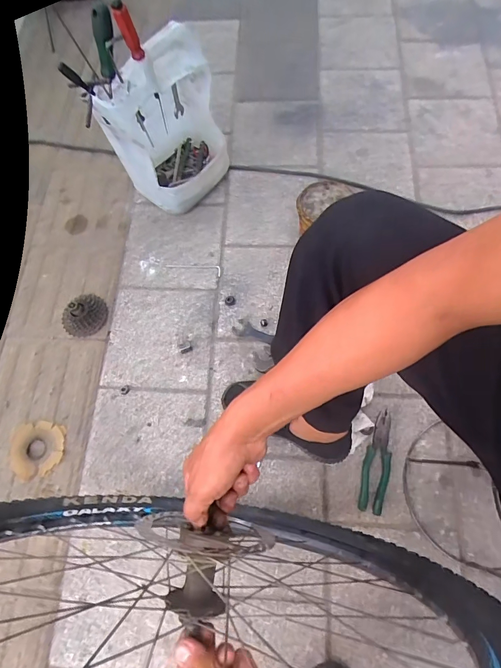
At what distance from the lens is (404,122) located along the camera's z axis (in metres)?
1.028

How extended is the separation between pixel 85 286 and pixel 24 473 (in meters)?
0.430

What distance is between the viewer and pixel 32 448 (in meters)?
0.774

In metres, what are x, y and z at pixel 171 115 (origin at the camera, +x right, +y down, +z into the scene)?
(-0.185, -0.510, 0.864)

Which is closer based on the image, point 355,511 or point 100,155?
point 355,511

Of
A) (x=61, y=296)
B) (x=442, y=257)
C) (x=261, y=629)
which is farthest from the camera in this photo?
(x=61, y=296)

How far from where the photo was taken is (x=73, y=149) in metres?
1.012

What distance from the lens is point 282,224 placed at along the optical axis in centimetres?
91.5

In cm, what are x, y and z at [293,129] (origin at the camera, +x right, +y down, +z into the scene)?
(11.5, -55.3, 100.3)

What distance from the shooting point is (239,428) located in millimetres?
387

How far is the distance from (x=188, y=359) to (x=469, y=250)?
0.639 metres

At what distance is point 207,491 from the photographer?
0.384 meters

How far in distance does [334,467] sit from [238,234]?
1.910 ft

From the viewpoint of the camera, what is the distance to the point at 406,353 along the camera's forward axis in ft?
1.125

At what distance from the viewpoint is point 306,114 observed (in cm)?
100.8

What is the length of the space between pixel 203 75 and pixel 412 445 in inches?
33.69

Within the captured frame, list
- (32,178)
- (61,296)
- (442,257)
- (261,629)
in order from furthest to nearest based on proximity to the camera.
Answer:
(32,178) > (61,296) > (261,629) > (442,257)

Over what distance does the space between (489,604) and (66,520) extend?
553mm

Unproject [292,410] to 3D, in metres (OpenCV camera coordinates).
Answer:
(0.044, 0.081, 0.391)

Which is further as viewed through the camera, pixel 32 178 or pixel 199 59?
pixel 32 178

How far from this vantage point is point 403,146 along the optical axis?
99.3 centimetres

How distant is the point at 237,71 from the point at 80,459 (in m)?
1.167
